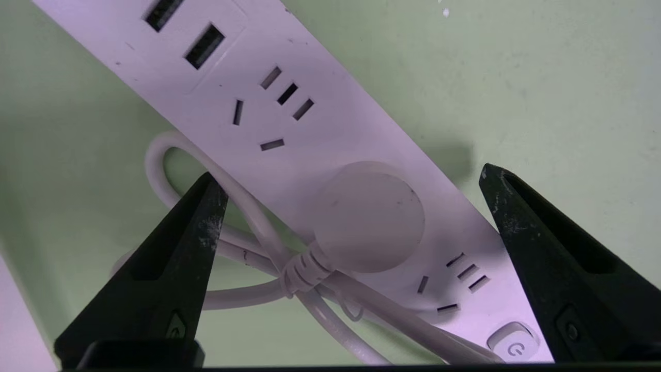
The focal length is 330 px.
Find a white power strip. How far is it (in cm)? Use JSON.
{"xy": [230, 68], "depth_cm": 8.8}
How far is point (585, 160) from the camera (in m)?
0.133
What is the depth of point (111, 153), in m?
0.134
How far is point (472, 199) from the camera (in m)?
0.138
